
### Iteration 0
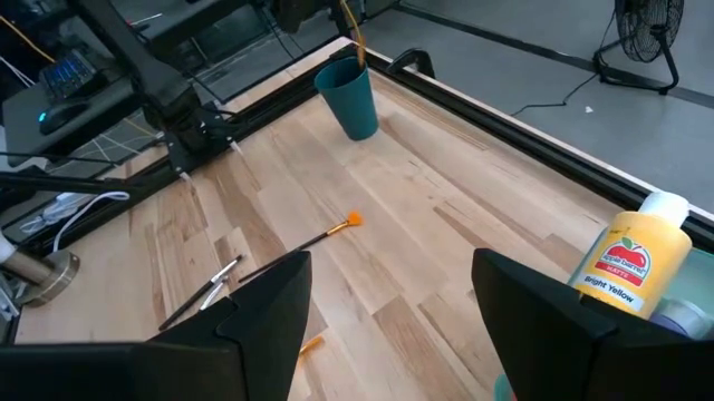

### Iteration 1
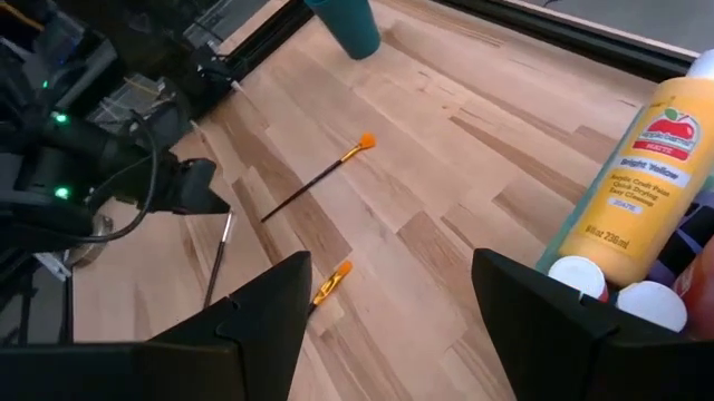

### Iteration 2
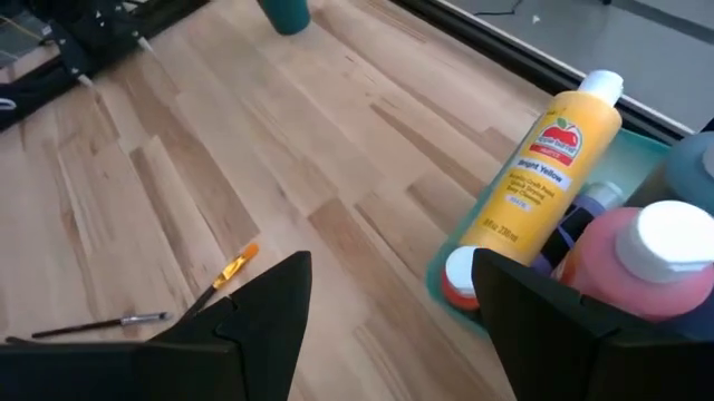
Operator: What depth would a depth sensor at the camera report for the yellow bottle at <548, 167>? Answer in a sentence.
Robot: In camera coordinates, the yellow bottle at <548, 167> has a depth of 239 mm.
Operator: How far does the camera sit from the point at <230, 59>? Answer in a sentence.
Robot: Looking through the camera, the point at <230, 59> is about 518 mm away.
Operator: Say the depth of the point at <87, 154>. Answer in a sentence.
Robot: As far as I can tell, the point at <87, 154> is 485 mm from the camera.
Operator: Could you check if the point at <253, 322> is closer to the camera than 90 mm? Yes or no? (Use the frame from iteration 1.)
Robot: Yes
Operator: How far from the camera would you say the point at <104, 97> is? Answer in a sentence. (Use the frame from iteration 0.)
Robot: In camera coordinates, the point at <104, 97> has a depth of 925 mm.
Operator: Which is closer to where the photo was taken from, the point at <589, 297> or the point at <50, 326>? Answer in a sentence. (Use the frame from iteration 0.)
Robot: Of the two, the point at <589, 297> and the point at <50, 326>, the one nearest the camera is the point at <589, 297>.
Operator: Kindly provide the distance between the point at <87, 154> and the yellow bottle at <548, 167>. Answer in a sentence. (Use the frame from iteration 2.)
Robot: Going straight from the point at <87, 154> to the yellow bottle at <548, 167> covers 557 mm.
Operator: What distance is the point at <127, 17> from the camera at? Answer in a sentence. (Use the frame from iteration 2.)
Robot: The z-distance from the camera to the point at <127, 17> is 584 mm.
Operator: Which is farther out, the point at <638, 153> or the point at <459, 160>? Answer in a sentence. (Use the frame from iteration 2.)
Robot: Looking at the point at <638, 153> and the point at <459, 160>, the one further back is the point at <459, 160>.
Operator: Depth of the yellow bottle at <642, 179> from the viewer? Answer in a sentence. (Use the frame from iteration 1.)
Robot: The depth at the yellow bottle at <642, 179> is 219 mm.
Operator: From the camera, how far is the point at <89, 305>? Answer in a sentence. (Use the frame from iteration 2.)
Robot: The picture puts the point at <89, 305> at a depth of 369 mm.
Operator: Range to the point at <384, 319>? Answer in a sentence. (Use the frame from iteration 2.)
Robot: The point at <384, 319> has a depth from the camera of 301 mm.
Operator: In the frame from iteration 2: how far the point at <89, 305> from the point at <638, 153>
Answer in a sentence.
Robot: From the point at <89, 305> to the point at <638, 153> it is 520 mm.
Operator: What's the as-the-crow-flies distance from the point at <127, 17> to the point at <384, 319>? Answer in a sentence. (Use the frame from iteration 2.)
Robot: distance from the point at <127, 17> to the point at <384, 319> is roughly 633 mm
